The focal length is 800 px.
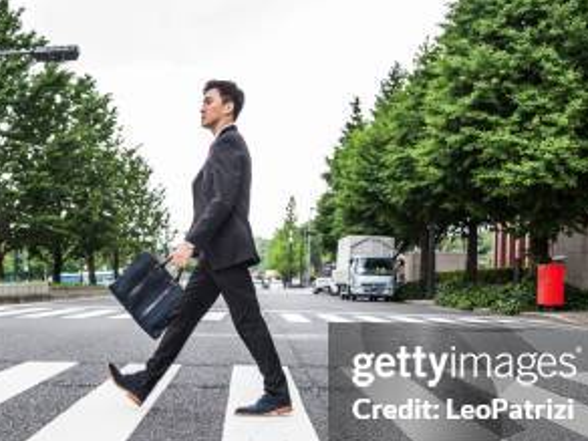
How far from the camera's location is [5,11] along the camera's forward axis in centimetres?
3495

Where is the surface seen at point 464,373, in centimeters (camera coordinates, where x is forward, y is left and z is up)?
(789, -163, -148)

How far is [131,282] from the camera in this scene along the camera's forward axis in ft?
17.1

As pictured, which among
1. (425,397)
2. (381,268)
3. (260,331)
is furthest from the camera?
(381,268)

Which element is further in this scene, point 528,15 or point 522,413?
point 528,15

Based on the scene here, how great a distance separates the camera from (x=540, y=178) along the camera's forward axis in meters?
22.0

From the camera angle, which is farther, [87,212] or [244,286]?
[87,212]

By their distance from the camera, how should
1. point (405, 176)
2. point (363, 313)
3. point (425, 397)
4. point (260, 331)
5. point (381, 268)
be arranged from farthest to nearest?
1. point (381, 268)
2. point (405, 176)
3. point (363, 313)
4. point (425, 397)
5. point (260, 331)

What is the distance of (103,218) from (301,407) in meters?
34.8

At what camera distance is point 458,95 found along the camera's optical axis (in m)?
24.8

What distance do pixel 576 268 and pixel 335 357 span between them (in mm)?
27287

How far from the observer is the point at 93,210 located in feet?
121

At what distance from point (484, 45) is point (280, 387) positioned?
20937mm

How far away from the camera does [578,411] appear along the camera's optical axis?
5.69m

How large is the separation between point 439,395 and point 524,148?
1711 centimetres

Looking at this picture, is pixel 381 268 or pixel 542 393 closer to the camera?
pixel 542 393

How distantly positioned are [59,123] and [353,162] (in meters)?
14.3

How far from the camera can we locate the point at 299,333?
13.0 m

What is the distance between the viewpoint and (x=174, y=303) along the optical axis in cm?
522

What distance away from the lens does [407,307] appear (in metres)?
27.2

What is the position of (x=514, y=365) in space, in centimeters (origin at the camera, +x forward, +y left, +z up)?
(885, -236, -157)

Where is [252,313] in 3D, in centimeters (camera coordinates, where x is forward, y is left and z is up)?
(499, 26, -58)

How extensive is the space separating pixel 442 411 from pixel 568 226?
794 inches
